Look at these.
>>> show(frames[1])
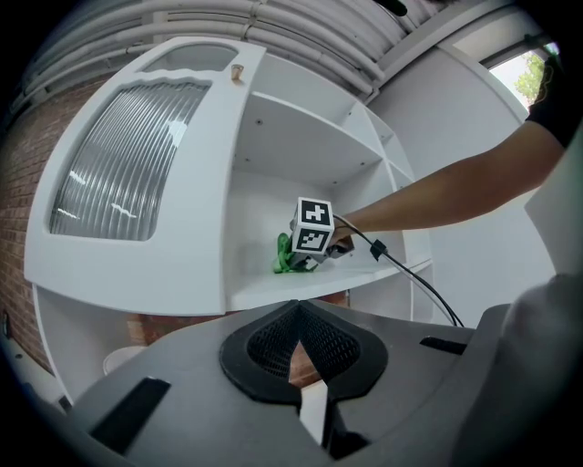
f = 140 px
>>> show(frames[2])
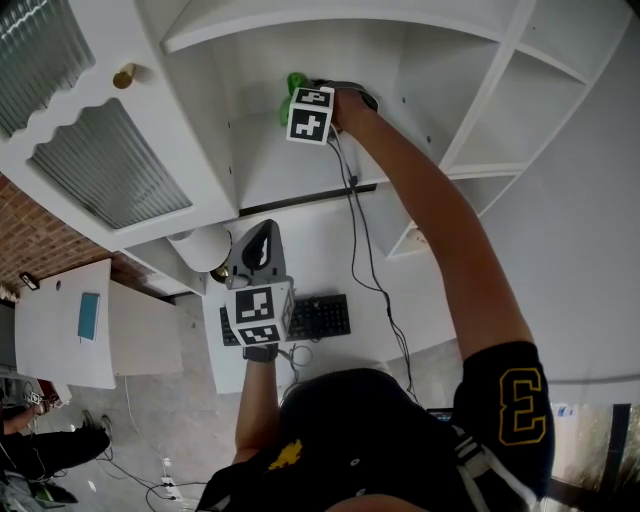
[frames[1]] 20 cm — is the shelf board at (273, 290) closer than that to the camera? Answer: Yes
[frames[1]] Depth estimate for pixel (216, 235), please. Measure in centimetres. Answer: 10.7 cm
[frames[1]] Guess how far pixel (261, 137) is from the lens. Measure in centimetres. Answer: 27.8 cm
